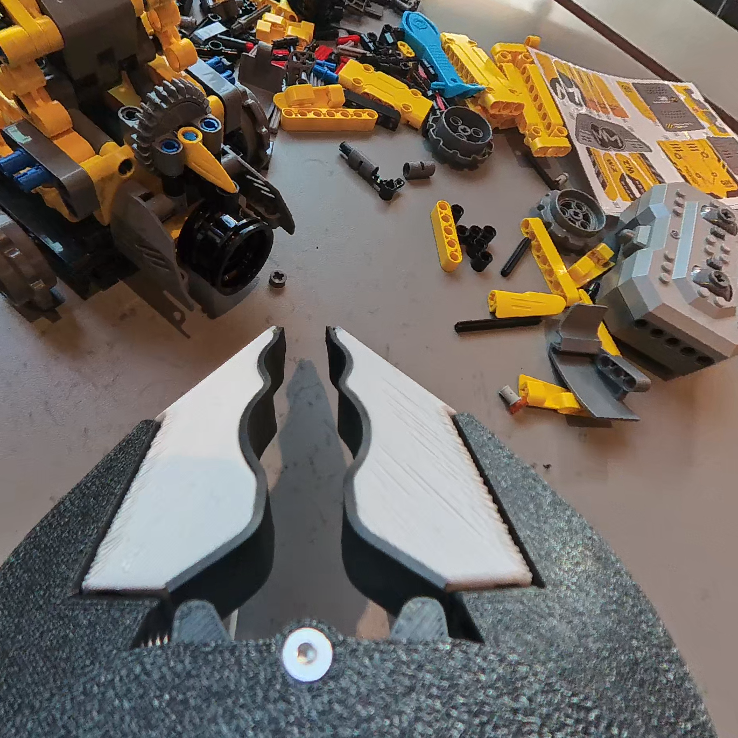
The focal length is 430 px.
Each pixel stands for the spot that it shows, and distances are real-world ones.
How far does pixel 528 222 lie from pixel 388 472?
0.693 feet

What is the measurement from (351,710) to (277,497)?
0.111 meters

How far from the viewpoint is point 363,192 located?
231 mm

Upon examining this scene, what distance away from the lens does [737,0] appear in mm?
1961

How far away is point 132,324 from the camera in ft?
0.527

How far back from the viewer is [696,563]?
0.200 m

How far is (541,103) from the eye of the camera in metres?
0.287

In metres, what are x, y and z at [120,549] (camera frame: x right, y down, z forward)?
(-0.039, 0.028, 0.062)

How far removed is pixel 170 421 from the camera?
89mm

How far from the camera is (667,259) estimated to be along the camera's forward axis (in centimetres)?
22.7

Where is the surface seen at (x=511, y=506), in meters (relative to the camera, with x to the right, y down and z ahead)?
(0.024, 0.024, 0.079)

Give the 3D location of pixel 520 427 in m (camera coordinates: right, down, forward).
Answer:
(0.064, 0.026, 0.201)

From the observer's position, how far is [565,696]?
2.02 inches

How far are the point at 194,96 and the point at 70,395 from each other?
108mm

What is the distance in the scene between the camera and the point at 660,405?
0.765ft
